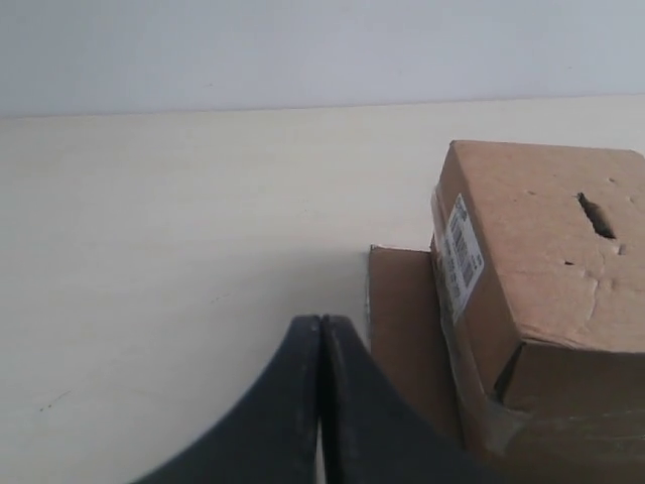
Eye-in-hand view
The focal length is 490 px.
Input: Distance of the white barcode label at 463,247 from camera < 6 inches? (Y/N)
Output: N.
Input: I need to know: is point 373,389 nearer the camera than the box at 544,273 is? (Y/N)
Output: Y.
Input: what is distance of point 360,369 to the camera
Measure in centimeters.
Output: Approx. 9.0 centimeters.
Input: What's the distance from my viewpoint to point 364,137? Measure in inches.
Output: Approx. 23.5 inches.
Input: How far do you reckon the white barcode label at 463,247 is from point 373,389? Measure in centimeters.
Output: Approx. 22.6 centimeters.
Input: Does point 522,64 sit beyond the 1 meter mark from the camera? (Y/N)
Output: N.
